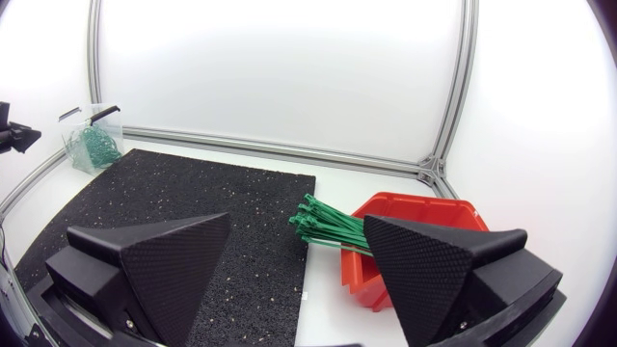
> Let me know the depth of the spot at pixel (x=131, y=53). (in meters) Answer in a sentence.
The spot at pixel (x=131, y=53) sits 0.549 m from the camera.
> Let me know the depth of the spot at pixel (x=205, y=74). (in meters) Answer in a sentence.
The spot at pixel (x=205, y=74) sits 0.578 m from the camera.
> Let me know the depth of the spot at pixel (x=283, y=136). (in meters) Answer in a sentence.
The spot at pixel (x=283, y=136) sits 0.647 m from the camera.
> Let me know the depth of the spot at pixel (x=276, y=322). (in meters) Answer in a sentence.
The spot at pixel (x=276, y=322) sits 0.230 m from the camera.
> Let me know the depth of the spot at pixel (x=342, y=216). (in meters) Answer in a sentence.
The spot at pixel (x=342, y=216) sits 0.323 m from the camera.
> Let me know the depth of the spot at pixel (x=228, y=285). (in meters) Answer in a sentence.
The spot at pixel (x=228, y=285) sits 0.270 m from the camera.
